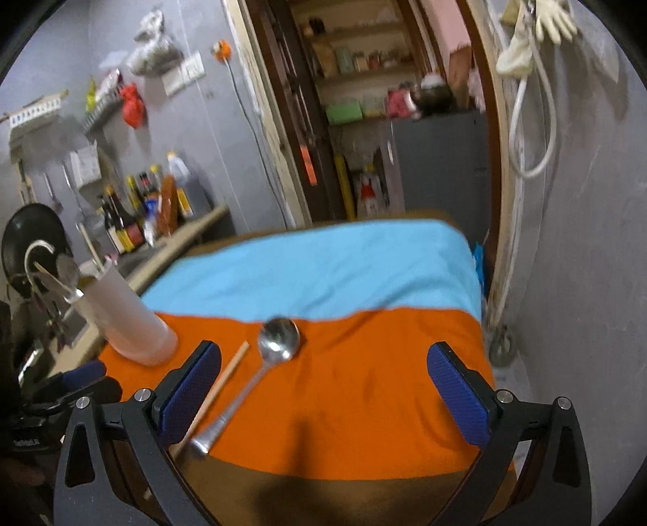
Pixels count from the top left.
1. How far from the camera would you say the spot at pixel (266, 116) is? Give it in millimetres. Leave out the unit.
604
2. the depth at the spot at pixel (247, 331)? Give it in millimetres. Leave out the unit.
254
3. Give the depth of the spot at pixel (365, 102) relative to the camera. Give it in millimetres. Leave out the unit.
1550
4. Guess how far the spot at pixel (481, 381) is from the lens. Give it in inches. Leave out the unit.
2.8
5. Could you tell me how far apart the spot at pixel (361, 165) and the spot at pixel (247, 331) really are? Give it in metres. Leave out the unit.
1.782
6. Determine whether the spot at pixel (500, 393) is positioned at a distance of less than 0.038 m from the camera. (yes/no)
No.
